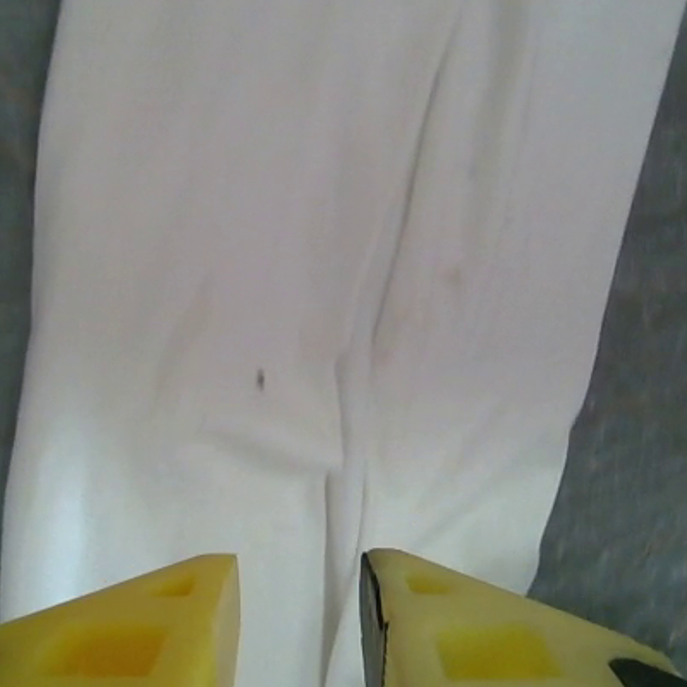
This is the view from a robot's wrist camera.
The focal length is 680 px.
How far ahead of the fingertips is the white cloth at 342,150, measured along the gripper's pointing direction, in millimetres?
153 mm.
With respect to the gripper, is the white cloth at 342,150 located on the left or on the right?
Right.
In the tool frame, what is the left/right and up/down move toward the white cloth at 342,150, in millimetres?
Right: 13 mm, up: 31 mm.
